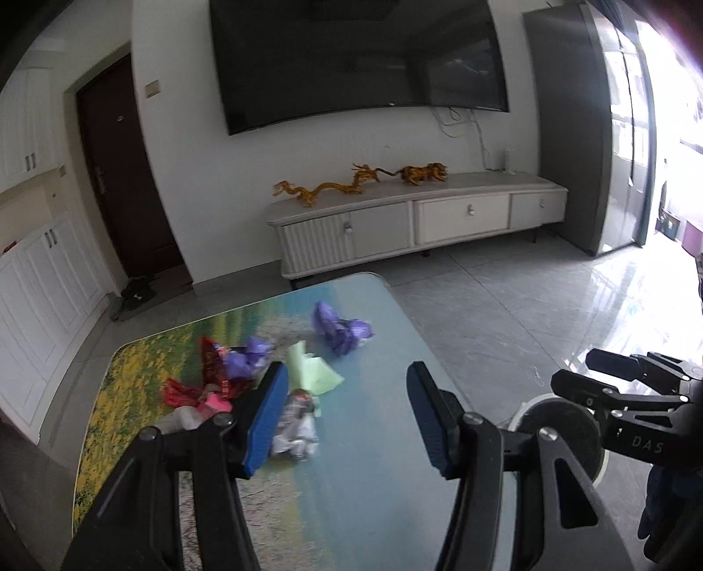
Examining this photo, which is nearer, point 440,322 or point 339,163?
point 440,322

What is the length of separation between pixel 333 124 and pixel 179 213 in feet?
3.049

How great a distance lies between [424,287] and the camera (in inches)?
47.82

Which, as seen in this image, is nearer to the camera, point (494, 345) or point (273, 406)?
point (273, 406)

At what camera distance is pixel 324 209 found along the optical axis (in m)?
1.075

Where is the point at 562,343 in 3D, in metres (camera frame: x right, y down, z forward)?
(0.832, 0.185, 0.791)

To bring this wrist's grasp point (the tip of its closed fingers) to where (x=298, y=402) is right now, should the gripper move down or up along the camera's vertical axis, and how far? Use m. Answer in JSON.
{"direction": "down", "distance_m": 0.059}

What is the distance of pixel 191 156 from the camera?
1.052 metres

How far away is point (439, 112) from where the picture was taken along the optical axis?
117.1 centimetres

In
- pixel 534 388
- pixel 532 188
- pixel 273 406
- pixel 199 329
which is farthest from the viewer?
pixel 532 188

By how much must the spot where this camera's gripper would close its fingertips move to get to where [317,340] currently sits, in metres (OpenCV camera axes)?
(-0.043, 0.028, 0.242)

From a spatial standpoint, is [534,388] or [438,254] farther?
[438,254]

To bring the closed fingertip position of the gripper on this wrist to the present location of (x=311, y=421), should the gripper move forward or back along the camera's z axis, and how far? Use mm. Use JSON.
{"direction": "forward", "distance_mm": 102}

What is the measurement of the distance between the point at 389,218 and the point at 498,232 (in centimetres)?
68.6

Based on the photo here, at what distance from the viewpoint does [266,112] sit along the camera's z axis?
97.6 centimetres

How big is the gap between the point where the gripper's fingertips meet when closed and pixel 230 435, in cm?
7.0

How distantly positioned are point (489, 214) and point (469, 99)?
678mm

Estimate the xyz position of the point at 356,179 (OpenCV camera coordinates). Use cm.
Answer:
(4.2, -55.2, 120.0)

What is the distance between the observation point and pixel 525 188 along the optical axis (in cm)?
118.8

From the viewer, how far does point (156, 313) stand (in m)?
1.408

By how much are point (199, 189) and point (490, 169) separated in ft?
5.606

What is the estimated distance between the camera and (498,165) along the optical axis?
55.04 inches

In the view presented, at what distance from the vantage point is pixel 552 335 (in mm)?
837

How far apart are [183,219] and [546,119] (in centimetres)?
239.8

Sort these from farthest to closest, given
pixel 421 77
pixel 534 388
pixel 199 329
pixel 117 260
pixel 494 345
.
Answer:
pixel 117 260 → pixel 421 77 → pixel 494 345 → pixel 534 388 → pixel 199 329

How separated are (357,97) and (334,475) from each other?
53.89 inches

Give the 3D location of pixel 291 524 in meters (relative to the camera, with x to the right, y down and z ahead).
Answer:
(-0.052, 0.208, 0.175)
